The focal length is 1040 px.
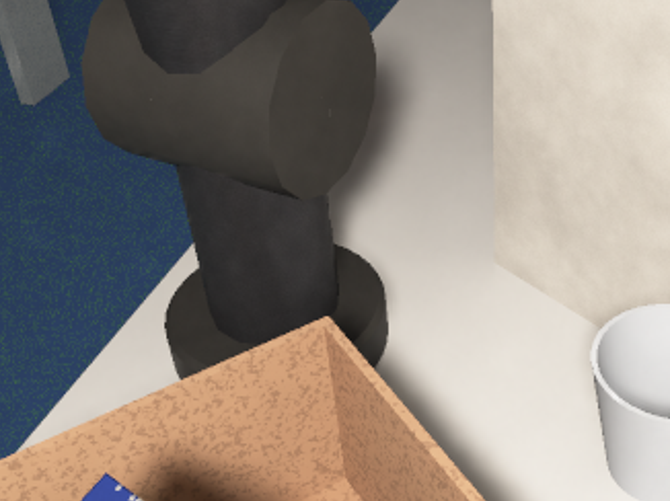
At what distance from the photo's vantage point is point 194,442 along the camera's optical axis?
0.516 metres

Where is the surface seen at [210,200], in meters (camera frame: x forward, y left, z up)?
(0.573, 0.067, 0.027)

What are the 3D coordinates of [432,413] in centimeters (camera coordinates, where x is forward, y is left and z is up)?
(62.3, -5.9, -9.8)

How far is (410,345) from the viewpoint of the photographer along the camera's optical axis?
26.40 inches

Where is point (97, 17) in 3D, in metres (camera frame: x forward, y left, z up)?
(0.545, 0.120, 0.119)

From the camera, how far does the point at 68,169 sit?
7.881 feet

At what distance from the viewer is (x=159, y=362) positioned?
0.684 meters

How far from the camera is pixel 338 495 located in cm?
58.0

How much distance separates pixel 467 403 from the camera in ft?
2.054

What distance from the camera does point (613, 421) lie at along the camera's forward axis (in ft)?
1.720

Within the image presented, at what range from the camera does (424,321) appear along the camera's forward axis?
2.255 feet

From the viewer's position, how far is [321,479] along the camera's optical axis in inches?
22.80
